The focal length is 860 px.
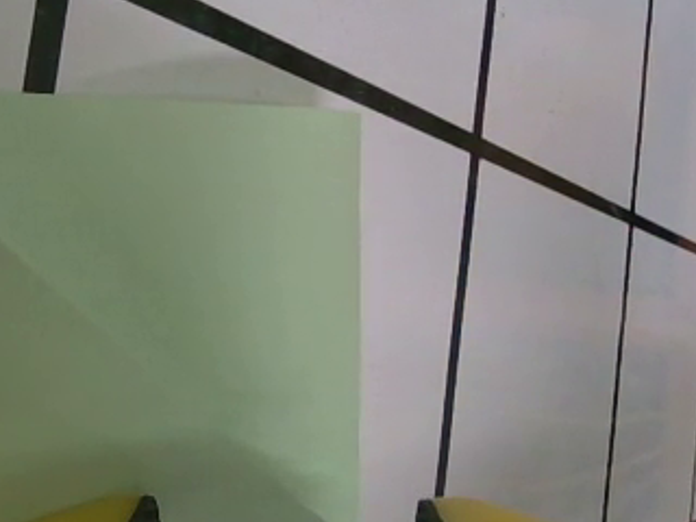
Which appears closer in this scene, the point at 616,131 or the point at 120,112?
the point at 120,112

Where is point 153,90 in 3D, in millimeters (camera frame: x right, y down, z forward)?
(-23, -21, 101)

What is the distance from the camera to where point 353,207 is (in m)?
0.14

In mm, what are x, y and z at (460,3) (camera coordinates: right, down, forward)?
(21, -48, 161)

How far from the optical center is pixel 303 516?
0.13 m

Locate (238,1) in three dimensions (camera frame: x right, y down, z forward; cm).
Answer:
(-1.5, -3.4, 11.2)

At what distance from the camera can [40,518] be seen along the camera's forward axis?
0.08 meters

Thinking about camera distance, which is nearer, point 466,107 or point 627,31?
point 466,107

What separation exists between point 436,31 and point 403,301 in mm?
49

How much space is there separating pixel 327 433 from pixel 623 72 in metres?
0.15

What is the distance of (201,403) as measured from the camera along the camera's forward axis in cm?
11.2

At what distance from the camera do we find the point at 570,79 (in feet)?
0.68

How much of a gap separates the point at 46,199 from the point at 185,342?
28 mm

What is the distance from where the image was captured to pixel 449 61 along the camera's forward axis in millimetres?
160

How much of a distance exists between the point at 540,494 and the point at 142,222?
0.462 ft

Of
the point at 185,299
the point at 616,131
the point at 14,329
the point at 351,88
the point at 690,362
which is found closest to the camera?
the point at 14,329

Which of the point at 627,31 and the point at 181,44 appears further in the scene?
the point at 627,31

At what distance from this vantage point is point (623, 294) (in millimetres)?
250

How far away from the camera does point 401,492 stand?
0.511 ft

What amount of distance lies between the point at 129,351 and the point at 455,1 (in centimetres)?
9.5

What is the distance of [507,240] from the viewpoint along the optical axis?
0.608ft

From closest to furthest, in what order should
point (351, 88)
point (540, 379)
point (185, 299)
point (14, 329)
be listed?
point (14, 329) → point (185, 299) → point (351, 88) → point (540, 379)

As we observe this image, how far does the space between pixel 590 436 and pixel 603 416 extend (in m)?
0.01
